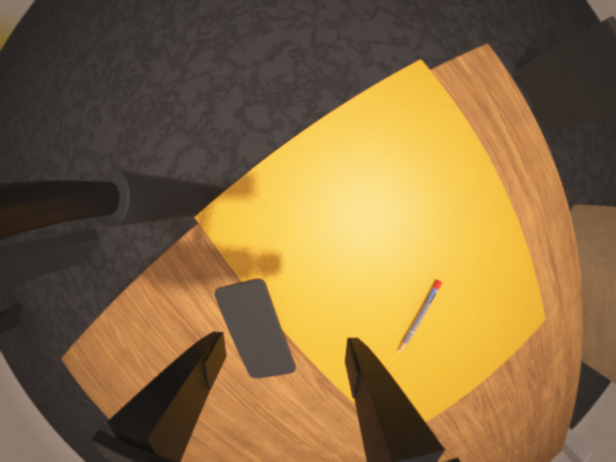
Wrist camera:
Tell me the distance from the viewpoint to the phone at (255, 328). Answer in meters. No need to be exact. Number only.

0.33

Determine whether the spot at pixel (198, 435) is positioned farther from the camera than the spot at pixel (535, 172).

yes

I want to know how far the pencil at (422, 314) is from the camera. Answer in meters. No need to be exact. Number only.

0.32

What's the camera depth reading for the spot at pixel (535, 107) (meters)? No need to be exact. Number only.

0.85

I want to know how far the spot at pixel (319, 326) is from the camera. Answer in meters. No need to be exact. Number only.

0.33

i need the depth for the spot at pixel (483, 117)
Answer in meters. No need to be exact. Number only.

0.30

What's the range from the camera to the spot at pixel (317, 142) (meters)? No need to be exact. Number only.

0.31

